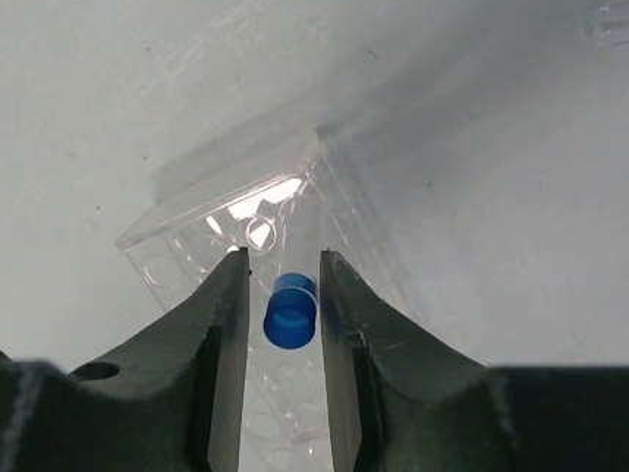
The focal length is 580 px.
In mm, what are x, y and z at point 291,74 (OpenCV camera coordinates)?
(-8, -57, 200)

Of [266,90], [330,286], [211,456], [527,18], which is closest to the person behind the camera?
[211,456]

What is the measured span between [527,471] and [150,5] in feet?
0.661

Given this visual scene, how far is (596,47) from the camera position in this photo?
0.183 meters

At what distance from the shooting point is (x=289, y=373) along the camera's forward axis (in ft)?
0.849

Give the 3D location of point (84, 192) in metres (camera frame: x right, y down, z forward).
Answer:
(-0.096, -0.018, 0.233)

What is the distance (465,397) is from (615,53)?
7.10 inches

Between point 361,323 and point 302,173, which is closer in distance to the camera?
point 361,323

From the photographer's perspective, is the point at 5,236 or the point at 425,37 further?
the point at 5,236

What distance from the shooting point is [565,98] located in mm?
191

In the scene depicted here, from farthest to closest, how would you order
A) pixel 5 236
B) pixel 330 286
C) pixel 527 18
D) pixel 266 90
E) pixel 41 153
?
pixel 5 236, pixel 41 153, pixel 266 90, pixel 527 18, pixel 330 286

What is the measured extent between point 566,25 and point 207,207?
0.469 feet

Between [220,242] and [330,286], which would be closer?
[330,286]

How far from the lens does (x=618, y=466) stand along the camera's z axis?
0.105 ft

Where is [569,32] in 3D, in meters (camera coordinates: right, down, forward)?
(0.082, -0.065, 0.182)

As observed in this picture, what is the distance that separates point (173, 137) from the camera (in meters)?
0.217

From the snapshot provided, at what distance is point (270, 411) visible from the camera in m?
0.270

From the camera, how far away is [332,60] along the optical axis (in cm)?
19.6

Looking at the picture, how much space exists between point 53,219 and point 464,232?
17.0 centimetres

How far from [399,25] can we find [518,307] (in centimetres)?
11.7

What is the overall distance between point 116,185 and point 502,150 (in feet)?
0.489

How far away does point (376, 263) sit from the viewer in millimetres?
228

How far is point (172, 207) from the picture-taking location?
23.0 centimetres
